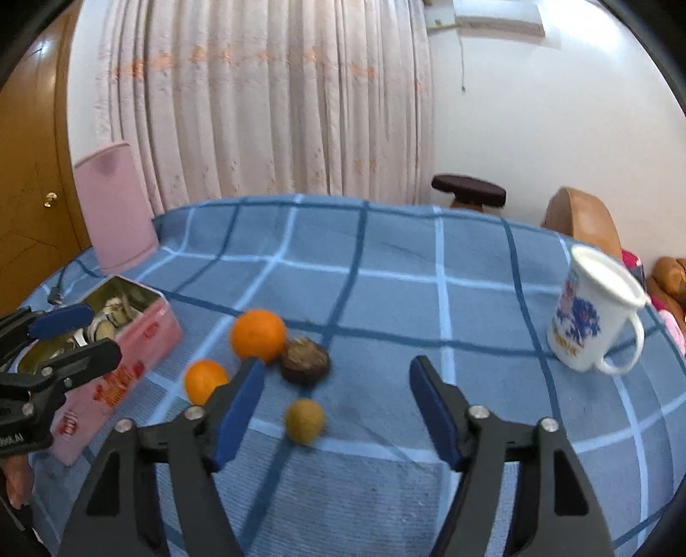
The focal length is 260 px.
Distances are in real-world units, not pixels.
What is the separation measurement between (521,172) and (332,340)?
244.6 cm

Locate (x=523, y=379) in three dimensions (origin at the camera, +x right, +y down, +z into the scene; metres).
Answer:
(0.161, 0.073, 0.172)

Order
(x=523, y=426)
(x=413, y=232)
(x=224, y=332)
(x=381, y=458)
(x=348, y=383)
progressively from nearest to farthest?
(x=523, y=426), (x=381, y=458), (x=348, y=383), (x=224, y=332), (x=413, y=232)

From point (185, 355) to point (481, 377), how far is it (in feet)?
0.841

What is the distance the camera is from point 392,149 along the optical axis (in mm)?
1809

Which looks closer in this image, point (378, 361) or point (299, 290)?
point (378, 361)

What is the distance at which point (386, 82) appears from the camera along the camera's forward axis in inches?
56.61

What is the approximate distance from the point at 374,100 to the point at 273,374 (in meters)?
1.905

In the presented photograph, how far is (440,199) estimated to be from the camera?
2268 millimetres

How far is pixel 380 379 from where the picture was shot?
0.616 feet

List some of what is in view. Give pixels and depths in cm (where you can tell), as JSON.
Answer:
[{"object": "blue checked cloth", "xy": [386, 278], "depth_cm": 30.0}, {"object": "white mug", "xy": [596, 317]}, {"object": "pink kettle", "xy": [114, 205]}, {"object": "pink tin", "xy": [127, 351], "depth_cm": 16.8}, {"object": "small yellow-green fruit", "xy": [305, 419], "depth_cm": 14.3}]

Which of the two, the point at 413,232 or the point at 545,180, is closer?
the point at 413,232

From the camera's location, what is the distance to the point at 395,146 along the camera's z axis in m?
1.807

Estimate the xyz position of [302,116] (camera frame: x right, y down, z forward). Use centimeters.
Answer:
(-17.4, -93.3, 115.1)

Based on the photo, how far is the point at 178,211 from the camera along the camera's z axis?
433 mm

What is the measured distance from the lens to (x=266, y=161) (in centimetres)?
114.5

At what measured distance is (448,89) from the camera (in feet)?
5.517

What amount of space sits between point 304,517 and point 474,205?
2.113m
